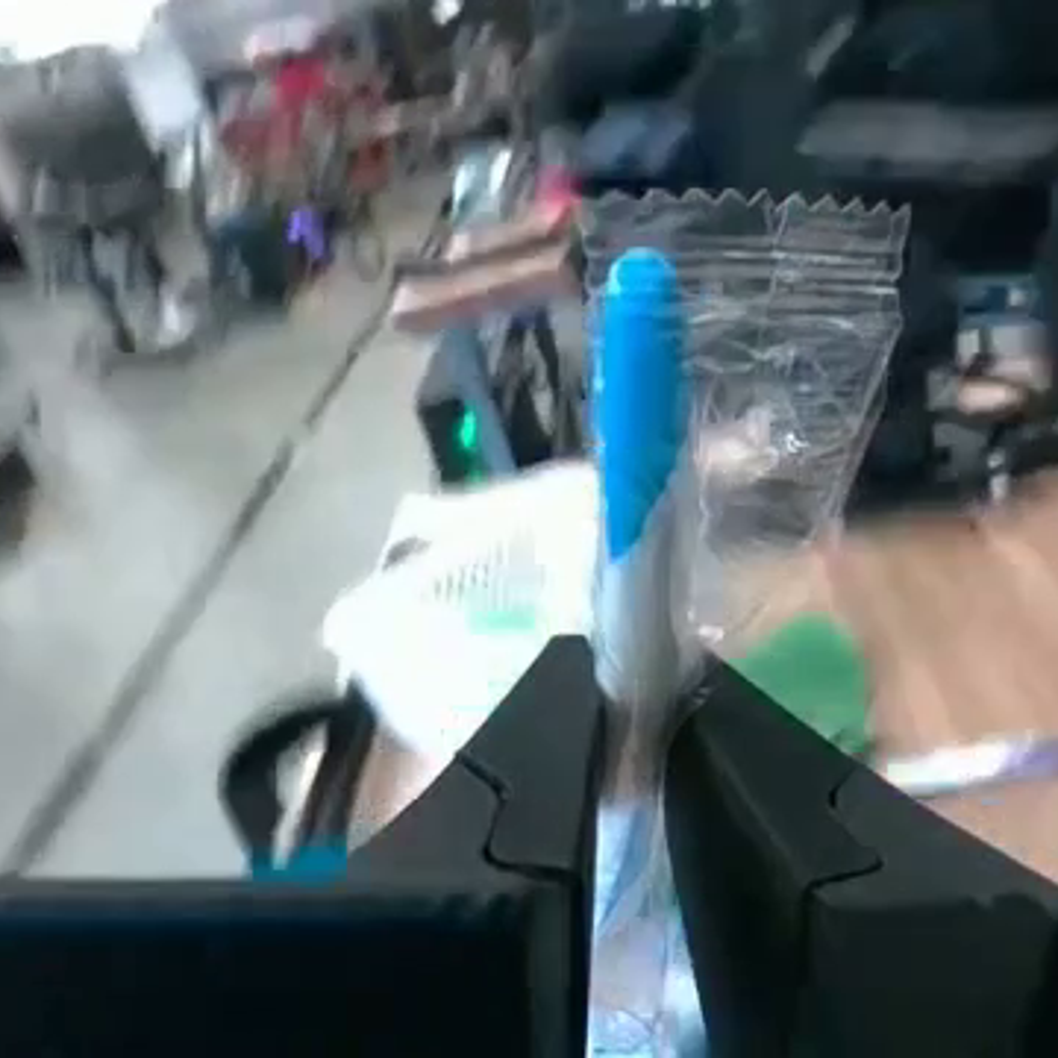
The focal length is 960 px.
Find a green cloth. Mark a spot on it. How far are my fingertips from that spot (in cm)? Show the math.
Where the fingertips would meet: pixel (629, 703), depth: about 11.0 cm
Green cloth: pixel (806, 665), depth: about 51.3 cm
Forward = object depth - fingertip depth = 51.3 - 11.0 = 40.3 cm
Right of the fingertips: about 13.3 cm
Down from the fingertips: about 5.0 cm
Distance = sqrt(forward^2 + right^2 + down^2) = sqrt(40.3^2 + 13.3^2 + 5.0^2) = 42.7 cm
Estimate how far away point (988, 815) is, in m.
0.41
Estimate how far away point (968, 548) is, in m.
0.58
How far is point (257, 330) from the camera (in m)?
5.92
